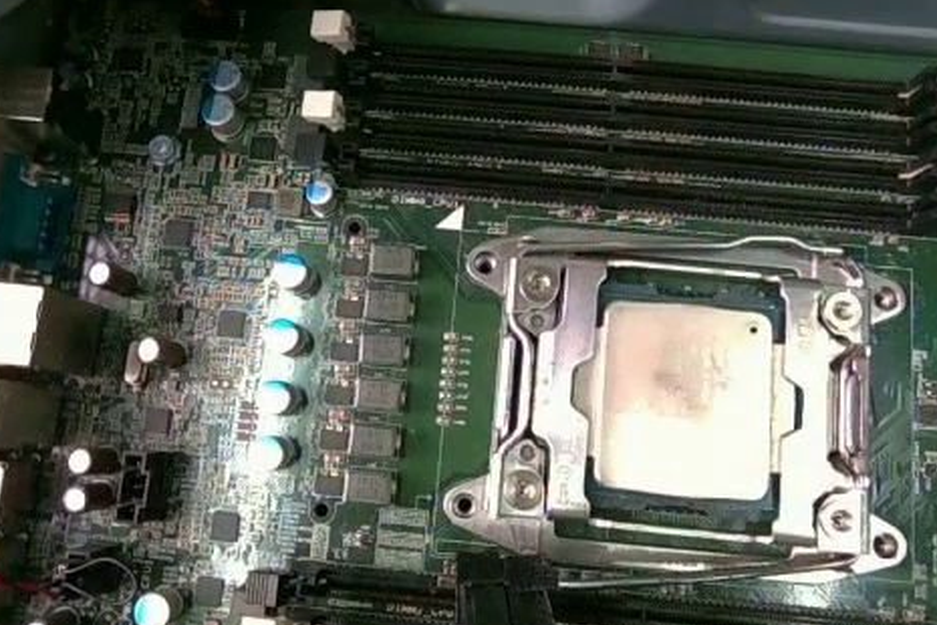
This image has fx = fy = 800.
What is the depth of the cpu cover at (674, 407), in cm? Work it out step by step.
Actual size ≈ 8.4 cm
Opposite edges: (494, 407), (869, 407)
Size in the image = 869 - 494 = 375 px
Distance = focal length × actual size / size in the image = 800 × 8.4 / 375 = 17.9 cm
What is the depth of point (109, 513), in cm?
18.1
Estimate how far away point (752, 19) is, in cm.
19.2
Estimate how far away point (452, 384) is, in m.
0.18
